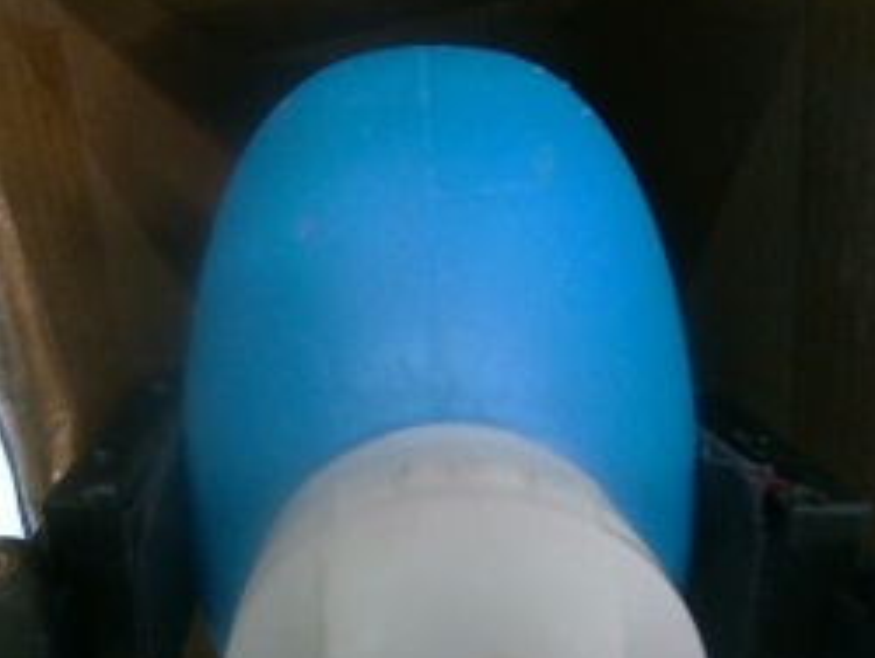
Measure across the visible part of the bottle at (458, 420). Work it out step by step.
Physical size ≈ 5.5 cm
Endpoints: (186, 436), (689, 408)
Size in pixels = √((689 − 186)² + (436 − 408)²) = 504 px
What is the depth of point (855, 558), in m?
0.071
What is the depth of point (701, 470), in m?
0.085
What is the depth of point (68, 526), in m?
0.070
